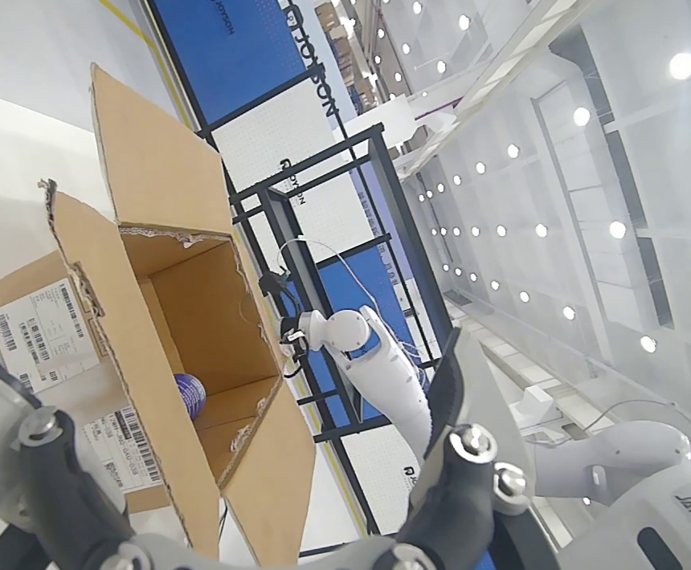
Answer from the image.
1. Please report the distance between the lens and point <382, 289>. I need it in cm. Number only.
334.2
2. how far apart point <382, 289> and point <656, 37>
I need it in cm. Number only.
351.8
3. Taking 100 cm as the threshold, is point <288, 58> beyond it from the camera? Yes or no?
yes
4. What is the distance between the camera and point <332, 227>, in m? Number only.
3.309
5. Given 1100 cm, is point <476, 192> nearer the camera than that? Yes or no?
yes
